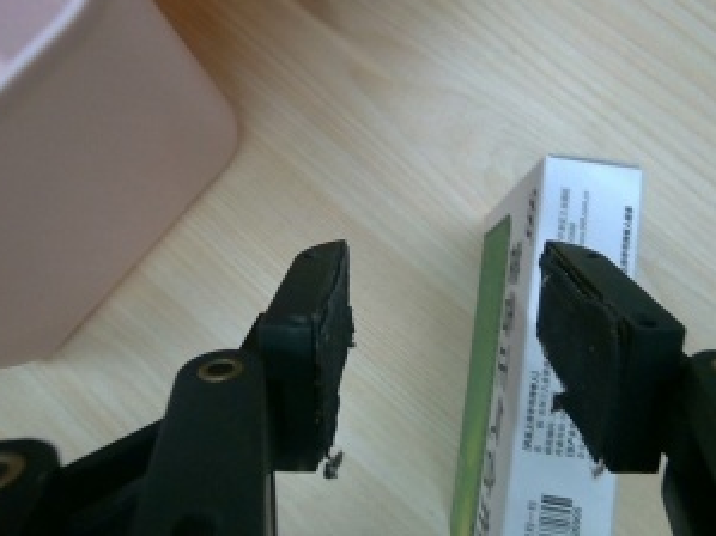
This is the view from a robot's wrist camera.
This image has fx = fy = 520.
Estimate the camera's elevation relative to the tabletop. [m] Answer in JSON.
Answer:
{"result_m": 0.236}
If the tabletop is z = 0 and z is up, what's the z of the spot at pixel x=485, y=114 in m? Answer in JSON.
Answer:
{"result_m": 0.000}
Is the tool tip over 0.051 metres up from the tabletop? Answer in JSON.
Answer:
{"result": true}
